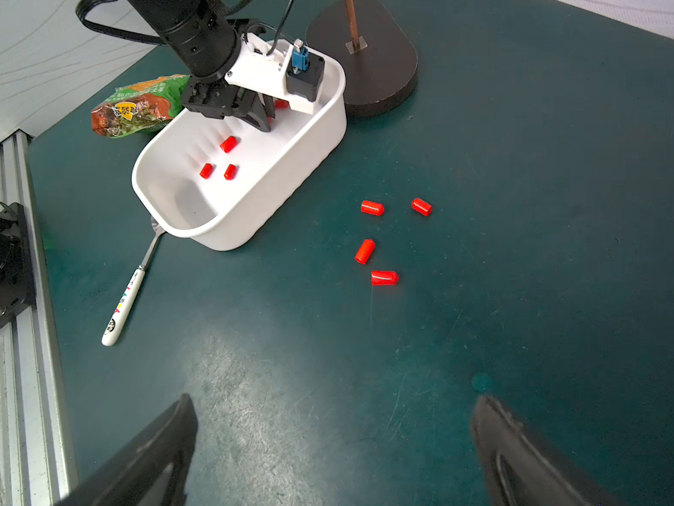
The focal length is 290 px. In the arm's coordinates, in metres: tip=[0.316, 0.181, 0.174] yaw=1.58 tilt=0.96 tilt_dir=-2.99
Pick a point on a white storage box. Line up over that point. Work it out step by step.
White storage box: pixel (275, 193)
Going straight down, the gripper lands at: (369, 418)
Offset right in the image ≈ -0.086 m
Offset up in the image ≈ 0.199 m
Image right, in the arm's axes = (cos(yaw), sin(yaw)) = (cos(1.58), sin(1.58)) = (-0.009, 1.000)
Image up, in the arm's axes = (-sin(yaw), cos(yaw)) = (-1.000, -0.009)
Move = offset right * image right + offset up * image up = -0.086 * (-0.009, 1.000) + 0.199 * (-1.000, -0.009) = (-0.198, -0.088) m
Goal = tip + move = (0.316, 0.181) + (-0.198, -0.088) = (0.118, 0.093) m
Length of the move = sqrt((-0.198)^2 + (-0.088)^2) = 0.217 m
Lined up before moving (within 0.02 m)? 0.217 >= 0.02, so no
